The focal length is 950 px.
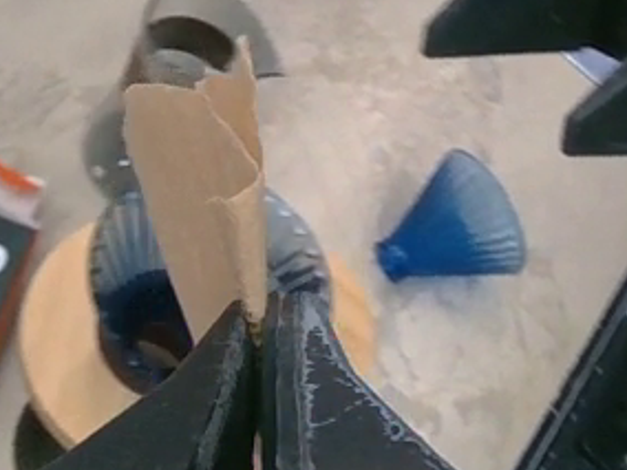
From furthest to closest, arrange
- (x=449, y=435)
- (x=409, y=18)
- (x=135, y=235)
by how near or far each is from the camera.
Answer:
(x=409, y=18)
(x=449, y=435)
(x=135, y=235)

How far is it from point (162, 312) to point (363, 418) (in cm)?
31.5

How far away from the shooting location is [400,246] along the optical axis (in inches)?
25.00

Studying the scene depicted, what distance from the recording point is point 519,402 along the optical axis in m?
0.64

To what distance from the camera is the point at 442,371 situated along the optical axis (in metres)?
0.63

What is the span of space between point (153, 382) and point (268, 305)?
0.850 feet

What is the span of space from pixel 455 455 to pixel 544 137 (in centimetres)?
30.4

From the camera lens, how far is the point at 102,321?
1.257 ft

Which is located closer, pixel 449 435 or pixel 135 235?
pixel 135 235

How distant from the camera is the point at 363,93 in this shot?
2.387 feet

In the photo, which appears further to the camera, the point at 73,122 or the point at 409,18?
the point at 409,18

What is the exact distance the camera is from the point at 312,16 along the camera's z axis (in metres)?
0.75

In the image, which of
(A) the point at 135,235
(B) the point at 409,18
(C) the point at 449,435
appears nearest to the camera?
(A) the point at 135,235

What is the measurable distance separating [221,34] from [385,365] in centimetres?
22.9

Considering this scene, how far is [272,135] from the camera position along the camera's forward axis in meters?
0.67

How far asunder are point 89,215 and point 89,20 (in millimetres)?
157

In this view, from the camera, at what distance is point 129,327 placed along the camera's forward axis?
392 mm

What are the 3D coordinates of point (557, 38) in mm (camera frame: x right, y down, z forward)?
(92, -75, 353)

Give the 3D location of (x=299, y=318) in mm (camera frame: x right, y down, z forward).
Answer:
(-2, 11, 129)

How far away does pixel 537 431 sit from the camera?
24.94 inches

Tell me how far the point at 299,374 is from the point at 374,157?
1.957 ft

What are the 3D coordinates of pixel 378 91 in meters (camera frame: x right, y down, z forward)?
(0.051, -0.113, 0.737)
